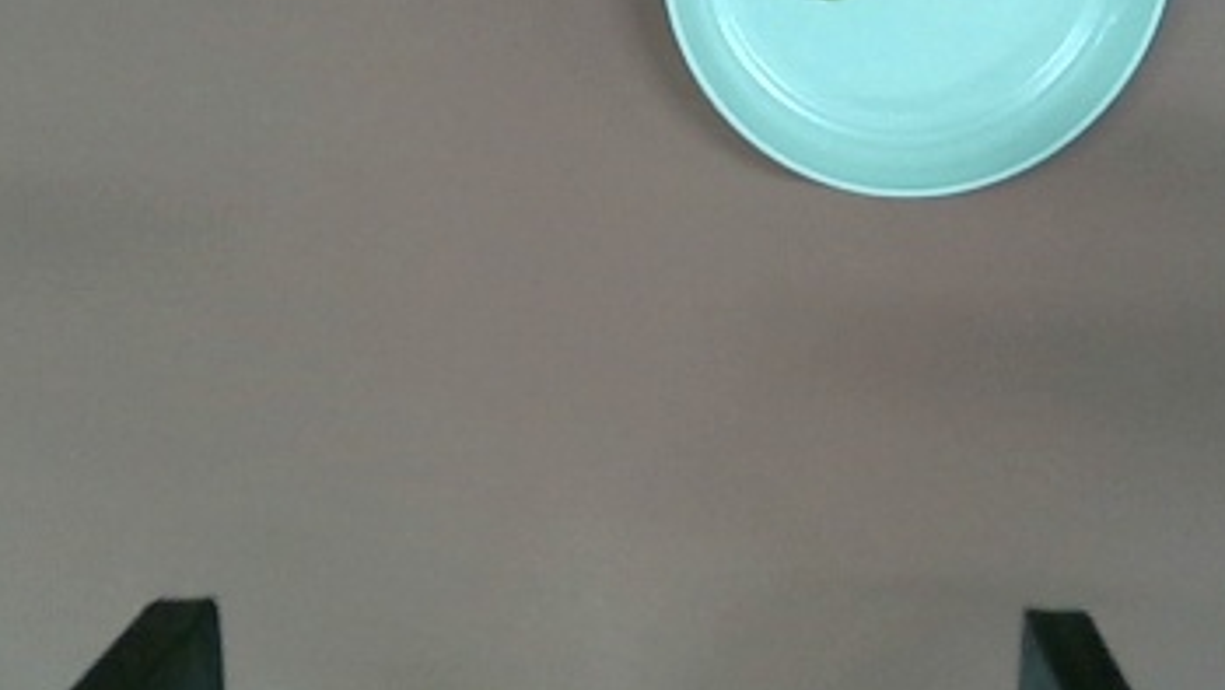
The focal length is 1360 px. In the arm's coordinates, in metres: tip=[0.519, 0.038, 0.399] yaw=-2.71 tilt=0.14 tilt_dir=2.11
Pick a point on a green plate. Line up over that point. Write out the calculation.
Green plate: at (1065, 75)
Spot straight below the gripper: (669, 38)
Gap right in the picture ≈ 0.159 m
Gap up in the picture ≈ -0.015 m
Picture right, in the arm's axes = (cos(yaw), sin(yaw)) = (cos(-2.71), sin(-2.71)) = (-0.908, -0.418)
Picture up, in the arm's axes = (-sin(yaw), cos(yaw)) = (0.418, -0.908)
Move = gap right × picture right + gap up × picture up = 0.159 × (-0.908, -0.418) + (-0.015) × (0.418, -0.908) = (-0.151, -0.053) m
New position = tip + move = (0.519, 0.038) + (-0.151, -0.053) = (0.368, -0.015) m
Distance to move = √((-0.151)² + (-0.053)²) = 0.160 m
Lined up before moving (within 0.02 m)? 0.160 ≥ 0.02, so no
